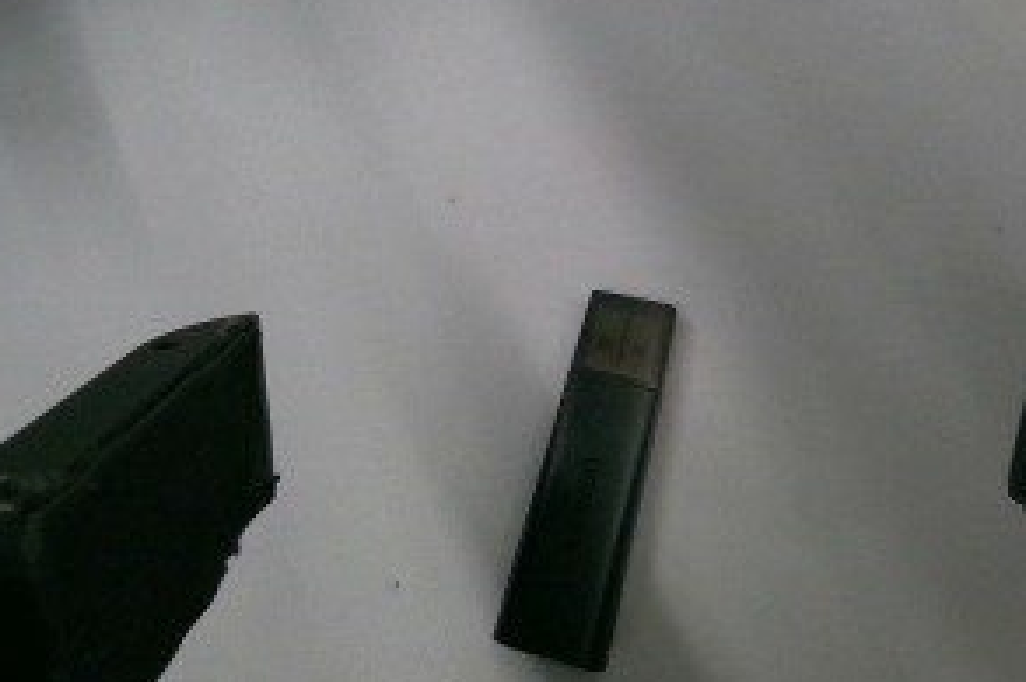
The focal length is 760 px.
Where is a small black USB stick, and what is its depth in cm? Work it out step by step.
Pixel: (586, 480)
Edge pixels: (549, 654), (638, 297)
Apparent size = sqrt((638 - 549)**2 + (654 - 297)**2) = 368 px
Actual size ~ 6.0 cm
Distance from the camera = focal length * actual size / apparent size = 760 * 6.0 / 368 = 12.4 cm
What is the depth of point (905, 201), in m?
0.145
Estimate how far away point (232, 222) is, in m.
0.161
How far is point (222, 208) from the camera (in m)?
0.163
